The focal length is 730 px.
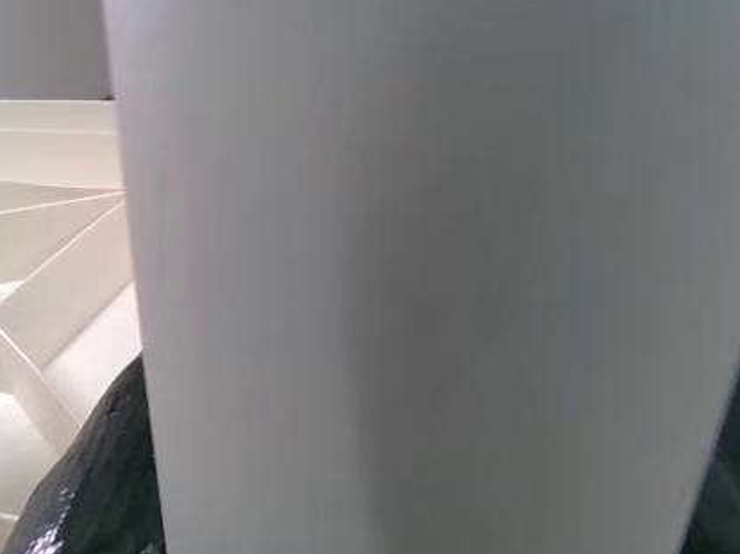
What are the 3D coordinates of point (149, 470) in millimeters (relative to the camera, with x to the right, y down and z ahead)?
(-19, 17, 61)

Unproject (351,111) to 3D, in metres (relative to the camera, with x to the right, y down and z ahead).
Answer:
(-0.001, -0.010, 0.046)

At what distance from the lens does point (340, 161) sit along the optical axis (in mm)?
47

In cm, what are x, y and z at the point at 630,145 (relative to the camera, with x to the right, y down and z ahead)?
(1.7, -0.8, 4.8)

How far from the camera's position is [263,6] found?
0.145 feet

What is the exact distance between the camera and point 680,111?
0.048m

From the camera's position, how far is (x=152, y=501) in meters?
0.060

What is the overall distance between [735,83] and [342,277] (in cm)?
2.8

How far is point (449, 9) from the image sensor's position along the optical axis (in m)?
0.043

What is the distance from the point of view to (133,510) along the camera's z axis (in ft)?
0.192

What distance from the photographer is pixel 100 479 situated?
0.060 meters

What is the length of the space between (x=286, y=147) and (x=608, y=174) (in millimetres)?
21

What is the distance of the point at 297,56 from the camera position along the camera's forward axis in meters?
0.045

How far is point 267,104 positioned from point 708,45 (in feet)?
0.091

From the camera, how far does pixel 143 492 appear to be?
60 mm

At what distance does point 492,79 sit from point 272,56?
0.014 meters
